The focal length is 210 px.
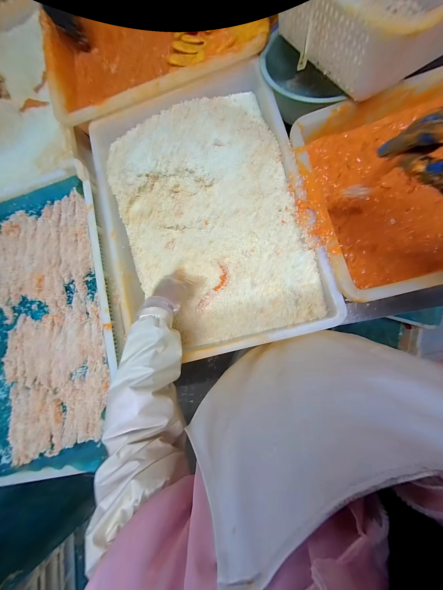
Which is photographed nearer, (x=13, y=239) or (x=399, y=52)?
(x=399, y=52)

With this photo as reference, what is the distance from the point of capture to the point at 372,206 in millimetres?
437

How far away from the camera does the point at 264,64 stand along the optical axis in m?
0.457

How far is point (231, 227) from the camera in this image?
492mm

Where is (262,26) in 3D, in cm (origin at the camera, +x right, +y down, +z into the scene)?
(8.5, -55.8, 44.5)

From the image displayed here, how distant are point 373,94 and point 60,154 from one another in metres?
0.687

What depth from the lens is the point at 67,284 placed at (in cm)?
47.1

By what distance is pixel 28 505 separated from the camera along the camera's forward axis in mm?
717

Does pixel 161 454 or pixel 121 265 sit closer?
pixel 161 454

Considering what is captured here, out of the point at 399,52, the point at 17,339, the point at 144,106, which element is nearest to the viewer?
the point at 399,52

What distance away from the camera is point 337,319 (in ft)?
1.256

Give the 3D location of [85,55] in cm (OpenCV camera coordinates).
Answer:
(-38.6, -68.0, 60.7)

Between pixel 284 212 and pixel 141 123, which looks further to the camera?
pixel 141 123

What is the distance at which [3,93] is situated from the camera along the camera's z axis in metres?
0.673

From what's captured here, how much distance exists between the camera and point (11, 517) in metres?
0.681

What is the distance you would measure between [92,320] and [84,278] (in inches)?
3.79

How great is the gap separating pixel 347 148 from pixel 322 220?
206mm

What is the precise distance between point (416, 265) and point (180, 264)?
47.8cm

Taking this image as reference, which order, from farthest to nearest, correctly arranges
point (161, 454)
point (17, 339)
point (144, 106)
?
point (144, 106) → point (17, 339) → point (161, 454)

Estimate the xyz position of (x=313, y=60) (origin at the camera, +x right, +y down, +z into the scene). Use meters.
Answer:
(0.179, -0.456, 0.415)

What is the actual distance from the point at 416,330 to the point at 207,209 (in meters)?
1.249

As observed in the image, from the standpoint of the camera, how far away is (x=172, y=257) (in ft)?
1.732

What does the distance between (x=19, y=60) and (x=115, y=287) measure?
84.1 centimetres
